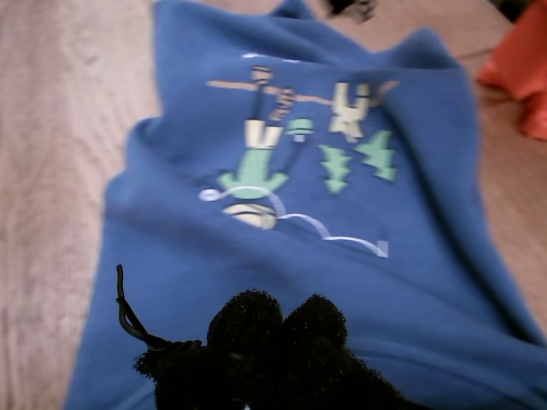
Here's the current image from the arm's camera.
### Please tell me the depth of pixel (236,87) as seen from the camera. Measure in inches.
Roughly 8.5 in.

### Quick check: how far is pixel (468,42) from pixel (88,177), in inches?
Looks like 13.0 in.

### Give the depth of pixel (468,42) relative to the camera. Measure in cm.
Approximately 26.2 cm.

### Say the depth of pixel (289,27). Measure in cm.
24.2 cm.

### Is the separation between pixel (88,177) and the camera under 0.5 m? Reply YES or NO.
YES

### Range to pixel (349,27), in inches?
Roughly 10.3 in from the viewpoint.

